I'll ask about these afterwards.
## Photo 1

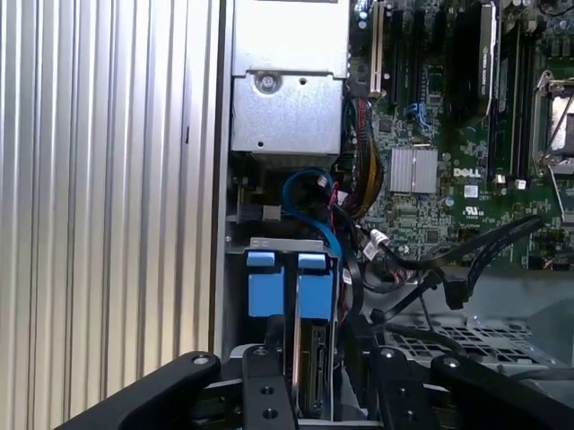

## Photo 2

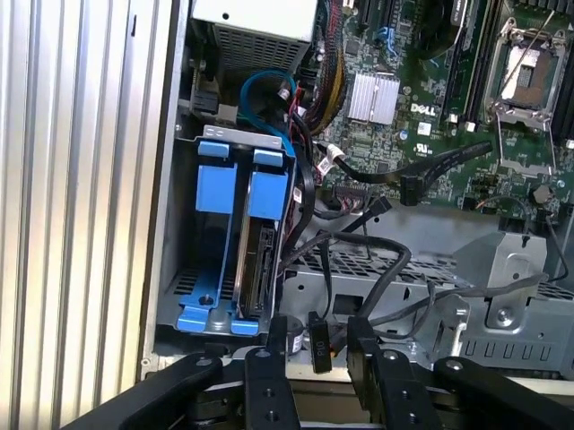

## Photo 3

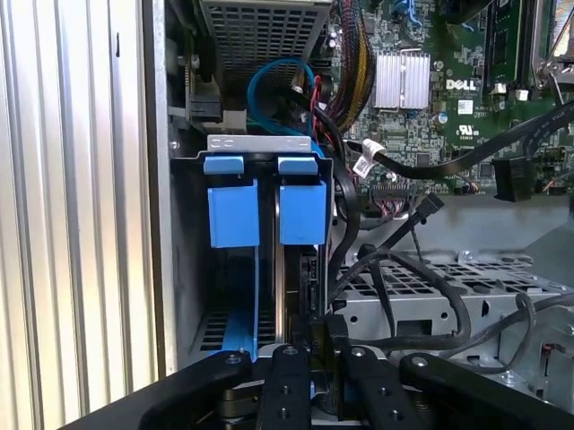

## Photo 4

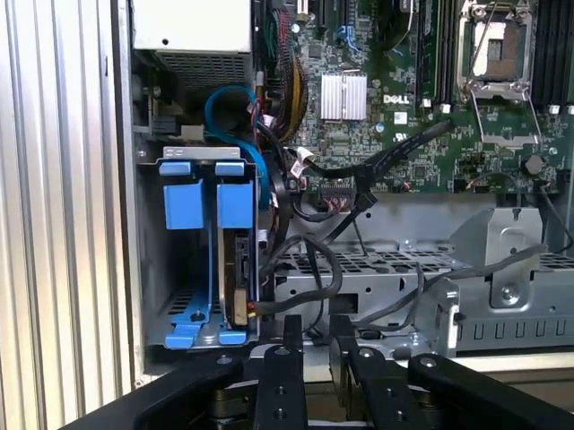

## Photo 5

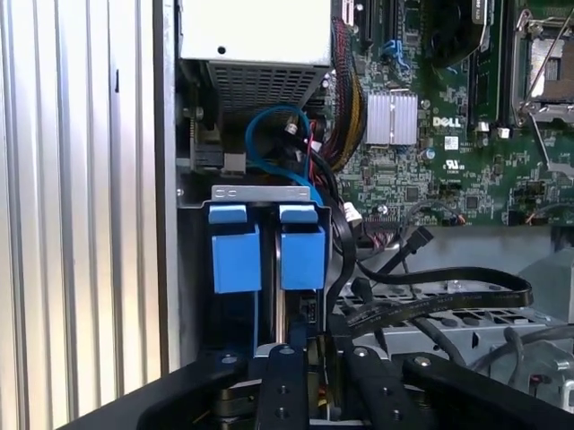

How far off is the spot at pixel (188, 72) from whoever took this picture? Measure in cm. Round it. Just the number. 15
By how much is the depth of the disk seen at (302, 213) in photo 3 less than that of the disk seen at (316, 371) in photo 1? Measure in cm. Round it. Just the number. 6
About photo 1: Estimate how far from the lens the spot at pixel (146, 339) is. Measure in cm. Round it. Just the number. 37
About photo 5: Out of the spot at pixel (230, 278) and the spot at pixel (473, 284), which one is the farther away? spot at pixel (473, 284)
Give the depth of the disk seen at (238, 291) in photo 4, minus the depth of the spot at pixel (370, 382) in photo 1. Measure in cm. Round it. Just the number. 10
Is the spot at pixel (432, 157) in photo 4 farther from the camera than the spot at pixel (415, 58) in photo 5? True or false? True.
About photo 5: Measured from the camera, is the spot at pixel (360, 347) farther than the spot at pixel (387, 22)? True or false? False.
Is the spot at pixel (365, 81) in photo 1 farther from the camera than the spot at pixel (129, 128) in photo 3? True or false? True.
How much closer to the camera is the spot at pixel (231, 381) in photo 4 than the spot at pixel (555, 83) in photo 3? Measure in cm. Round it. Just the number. 18
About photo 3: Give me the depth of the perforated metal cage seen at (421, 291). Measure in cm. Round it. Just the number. 24
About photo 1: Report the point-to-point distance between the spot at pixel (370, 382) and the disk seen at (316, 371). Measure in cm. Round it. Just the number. 12
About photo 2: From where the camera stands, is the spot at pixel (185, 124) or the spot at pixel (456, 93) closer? spot at pixel (185, 124)
